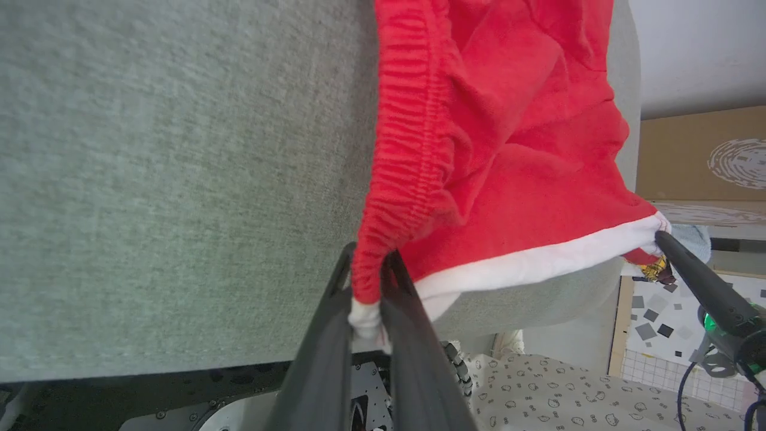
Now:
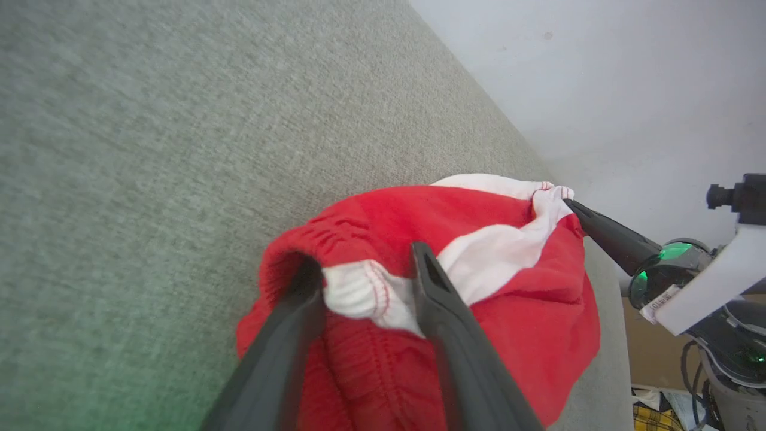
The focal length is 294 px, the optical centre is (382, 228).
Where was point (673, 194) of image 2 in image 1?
out of view
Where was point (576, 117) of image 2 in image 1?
out of view
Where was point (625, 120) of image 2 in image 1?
out of view
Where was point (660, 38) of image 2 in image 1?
out of view
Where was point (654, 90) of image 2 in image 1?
out of view
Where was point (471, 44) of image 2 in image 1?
out of view
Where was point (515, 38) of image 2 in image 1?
out of view
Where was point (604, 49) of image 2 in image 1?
out of view
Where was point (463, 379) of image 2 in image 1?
on the gripper
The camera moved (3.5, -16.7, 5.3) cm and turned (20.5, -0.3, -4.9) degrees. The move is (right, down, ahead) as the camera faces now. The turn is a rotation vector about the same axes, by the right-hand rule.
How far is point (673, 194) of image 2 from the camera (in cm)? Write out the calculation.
Match in image 1: out of view, so can't triangulate
Estimated depth ≈ 51.5 cm
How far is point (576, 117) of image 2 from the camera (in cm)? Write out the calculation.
Match in image 1: out of view, so can't triangulate
Estimated depth ≈ 43.2 cm
